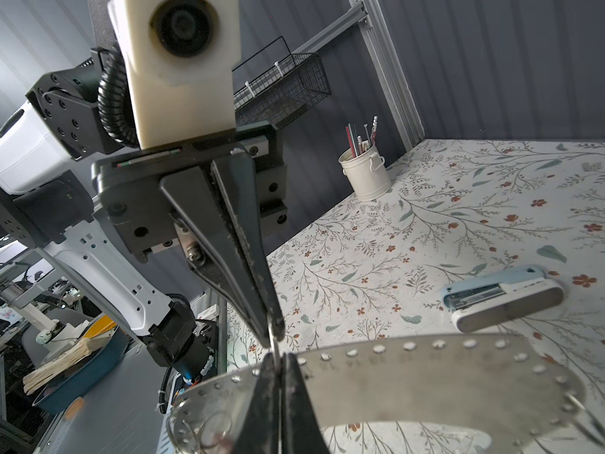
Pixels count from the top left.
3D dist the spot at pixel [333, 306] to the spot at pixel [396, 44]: 26.2 inches.
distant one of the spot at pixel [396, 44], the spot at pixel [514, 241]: The spot at pixel [396, 44].
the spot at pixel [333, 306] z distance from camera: 17.9 inches.
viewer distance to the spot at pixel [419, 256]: 17.4 inches.
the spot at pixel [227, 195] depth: 4.5 inches.
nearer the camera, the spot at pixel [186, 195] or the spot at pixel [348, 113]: The spot at pixel [186, 195].
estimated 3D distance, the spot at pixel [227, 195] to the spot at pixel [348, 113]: 28.5 inches.
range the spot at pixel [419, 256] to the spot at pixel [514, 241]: 4.7 inches.
